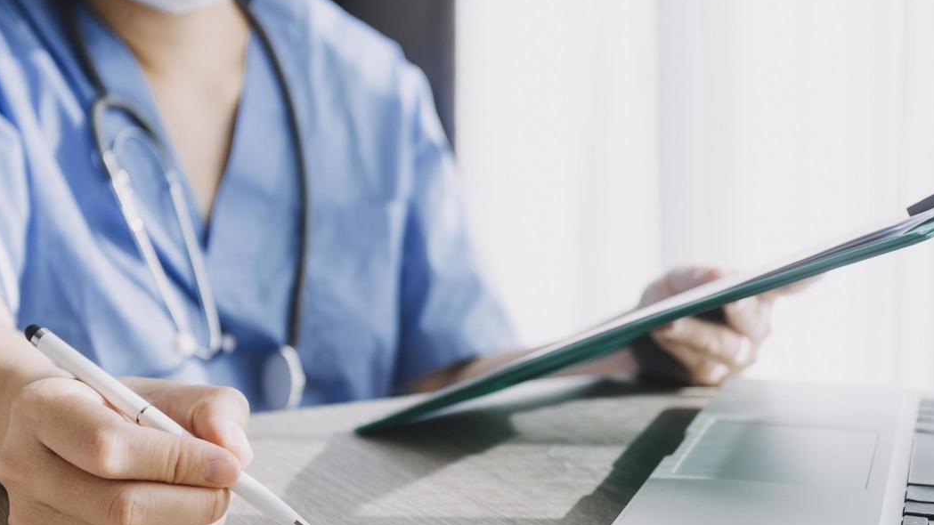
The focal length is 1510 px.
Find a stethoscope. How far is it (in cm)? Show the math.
Pixel: (185, 343)
Edge pixels: (71, 3), (283, 405)
Size in pixels = sqrt((283 - 71)^2 + (405 - 3)^2) = 454 px
Actual size ≈ 30.2 cm
Distance from the camera = focal length * actual size / size in pixels = 1510 * 30.2 / 454 = 100.4 cm
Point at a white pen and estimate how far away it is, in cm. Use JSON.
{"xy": [159, 422], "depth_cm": 57.0}
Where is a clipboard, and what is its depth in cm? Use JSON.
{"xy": [743, 286], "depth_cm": 58.6}
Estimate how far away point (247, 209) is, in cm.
104.5
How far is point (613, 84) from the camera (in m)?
1.341
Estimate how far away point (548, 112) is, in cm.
145.6
